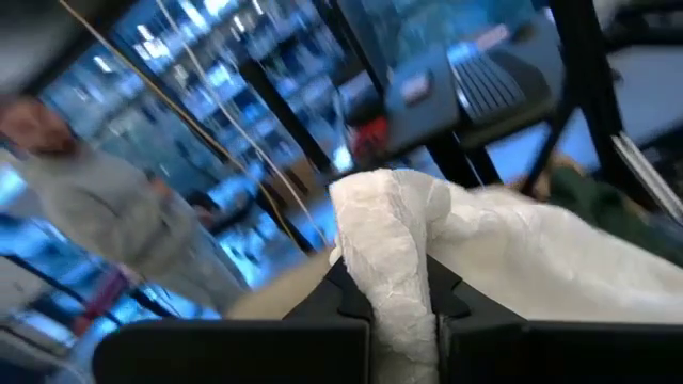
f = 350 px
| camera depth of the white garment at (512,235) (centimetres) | 13 |
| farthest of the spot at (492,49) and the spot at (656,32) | spot at (492,49) |
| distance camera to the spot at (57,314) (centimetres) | 354 |
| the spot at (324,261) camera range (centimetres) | 66 |
